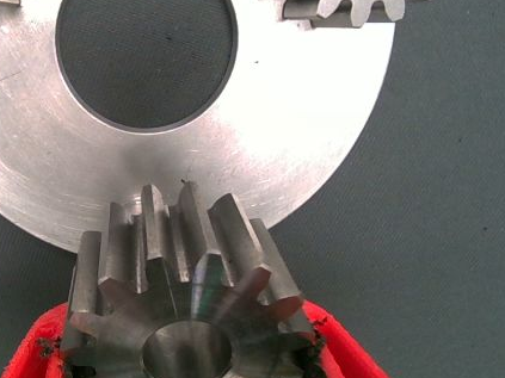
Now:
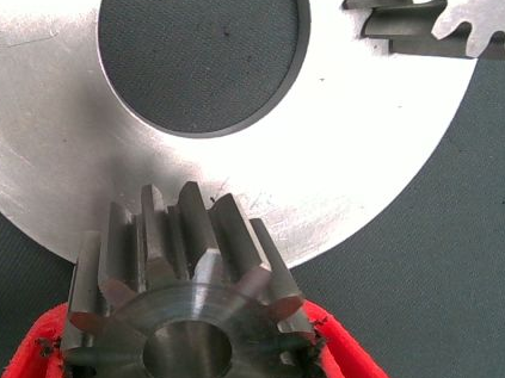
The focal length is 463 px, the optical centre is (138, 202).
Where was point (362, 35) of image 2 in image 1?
[283, 17]
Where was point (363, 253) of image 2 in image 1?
[334, 206]
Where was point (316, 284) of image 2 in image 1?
[297, 240]
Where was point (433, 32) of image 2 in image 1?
[320, 12]
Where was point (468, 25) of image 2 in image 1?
[348, 1]
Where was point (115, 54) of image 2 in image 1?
[78, 73]
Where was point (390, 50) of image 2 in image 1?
[312, 25]
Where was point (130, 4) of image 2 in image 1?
[82, 29]
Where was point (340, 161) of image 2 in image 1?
[290, 129]
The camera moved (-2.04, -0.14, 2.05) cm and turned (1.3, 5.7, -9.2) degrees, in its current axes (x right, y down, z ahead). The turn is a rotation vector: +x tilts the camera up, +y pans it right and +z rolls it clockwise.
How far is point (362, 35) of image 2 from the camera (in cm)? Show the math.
In image 1: (283, 17)
Lens distortion: small
Corrected for the turn = (283, 17) rotated by (-1.3, -5.7, 9.2) degrees = (259, 55)
Shift in x = 259 - 362 = -103 px
Pixels from centre = 259 - 138 = 121 px
Depth = (focal length · move right - pixels from centre · move ahead) / shift = (463 · (-2.04) - 121 · 2.05) / (-103) = (-944.52 - 248.05) / (-103) = -1192.57 / (-103) = 11.6 cm
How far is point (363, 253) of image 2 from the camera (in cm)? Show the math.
In image 1: (334, 206)
Lens distortion: small
Corrected for the turn = (334, 206) rotated by (-1.3, -5.7, 9.2) degrees = (278, 243)
Shift in x = 278 - 363 = -85 px
Pixels from centre = 278 - 138 = 140 px
Depth = (focal length · move right - pixels from centre · move ahead) / shift = (463 · (-2.04) - 140 · 2.05) / (-85) = (-944.52 - 287) / (-85) = -1231.52 / (-85) = 14.5 cm
